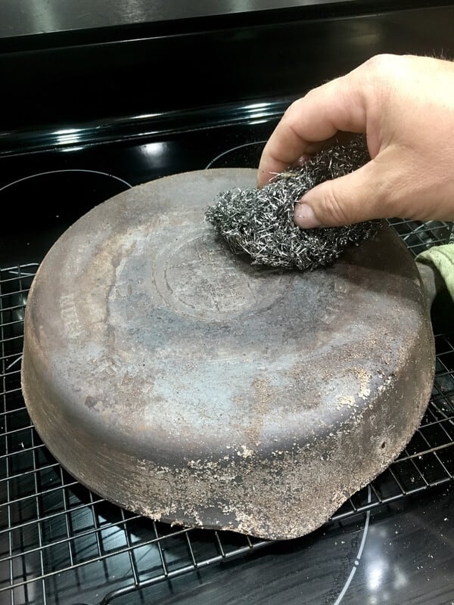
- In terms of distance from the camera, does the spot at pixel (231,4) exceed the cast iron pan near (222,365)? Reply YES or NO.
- YES
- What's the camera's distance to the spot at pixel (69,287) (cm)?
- 59.0 cm or so.
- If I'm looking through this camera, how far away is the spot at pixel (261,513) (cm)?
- Roughly 53.6 cm from the viewpoint.
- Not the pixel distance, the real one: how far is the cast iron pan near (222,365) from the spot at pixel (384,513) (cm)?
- The distance is about 16.9 cm.
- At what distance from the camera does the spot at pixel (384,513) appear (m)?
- It's 0.598 m away.
